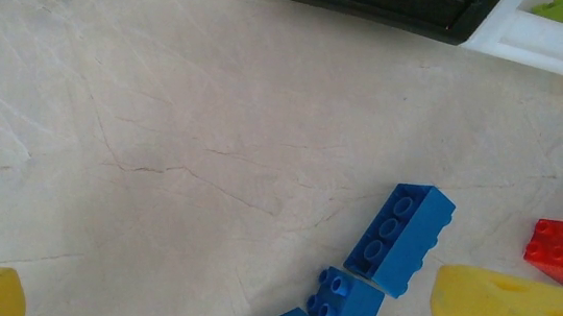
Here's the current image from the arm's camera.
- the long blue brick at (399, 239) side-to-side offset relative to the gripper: 10 centimetres right
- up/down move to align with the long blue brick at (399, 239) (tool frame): 8 centimetres down
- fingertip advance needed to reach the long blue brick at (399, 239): 11 centimetres
